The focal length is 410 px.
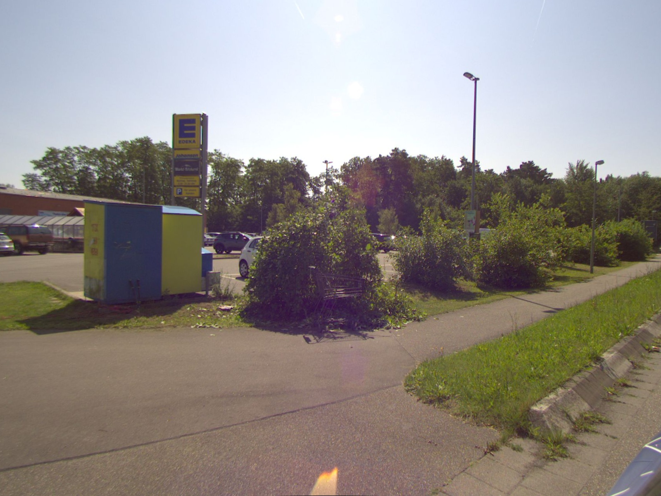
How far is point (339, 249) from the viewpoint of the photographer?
351 inches

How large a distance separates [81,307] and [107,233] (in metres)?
1.54

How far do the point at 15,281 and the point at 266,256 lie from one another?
25.0 ft

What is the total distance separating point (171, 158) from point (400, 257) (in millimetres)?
15767

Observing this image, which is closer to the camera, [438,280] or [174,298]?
[174,298]

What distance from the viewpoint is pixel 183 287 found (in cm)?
982

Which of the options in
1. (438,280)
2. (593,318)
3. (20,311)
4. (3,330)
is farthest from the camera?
(438,280)

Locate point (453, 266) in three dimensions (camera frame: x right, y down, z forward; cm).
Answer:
(431, 63, 1440)

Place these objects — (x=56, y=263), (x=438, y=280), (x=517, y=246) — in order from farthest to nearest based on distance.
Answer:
(x=56, y=263), (x=517, y=246), (x=438, y=280)

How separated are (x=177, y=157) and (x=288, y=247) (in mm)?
17695

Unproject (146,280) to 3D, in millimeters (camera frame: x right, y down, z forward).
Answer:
(-3985, 686, 8849)

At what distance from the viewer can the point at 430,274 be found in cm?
1422

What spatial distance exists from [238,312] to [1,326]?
400 centimetres

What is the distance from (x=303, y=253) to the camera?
27.8 feet

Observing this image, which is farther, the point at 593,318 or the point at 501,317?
the point at 501,317

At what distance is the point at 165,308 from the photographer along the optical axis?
8.66 metres

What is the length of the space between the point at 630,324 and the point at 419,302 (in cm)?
540

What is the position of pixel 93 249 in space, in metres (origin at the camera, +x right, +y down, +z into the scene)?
(-5.09, 0.03, 8.79)

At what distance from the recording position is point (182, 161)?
23.3m

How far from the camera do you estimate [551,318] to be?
322 inches

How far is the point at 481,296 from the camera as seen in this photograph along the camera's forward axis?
13.3 m

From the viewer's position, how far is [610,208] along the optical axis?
261 feet
